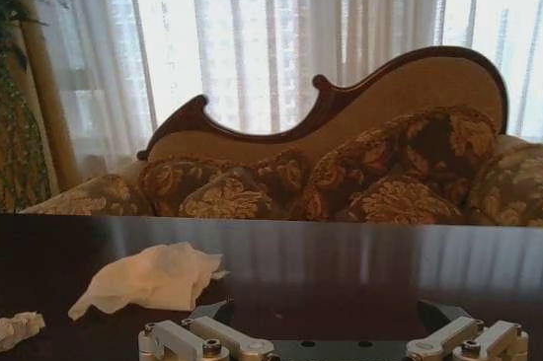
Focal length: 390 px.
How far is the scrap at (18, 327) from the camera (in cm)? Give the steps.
Real size ≈ 2.4 cm
Edge pixels: (15, 315), (22, 340)
Size in the image = √((22 − 15)² + (340 − 315)²) = 26 px
Depth = focal length × real size / size in the image = 390 × 2.4 / 26 = 36.0 cm
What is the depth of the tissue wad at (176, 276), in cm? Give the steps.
Real size ≈ 14.6 cm
Edge pixels: (88, 284), (227, 273)
Size in the image = √((227 − 88)² + (284 − 273)²) = 139 px
Depth = focal length × real size / size in the image = 390 × 14.6 / 139 = 41.0 cm
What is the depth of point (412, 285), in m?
0.44
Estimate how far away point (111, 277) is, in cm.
40.8
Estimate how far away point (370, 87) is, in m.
1.67
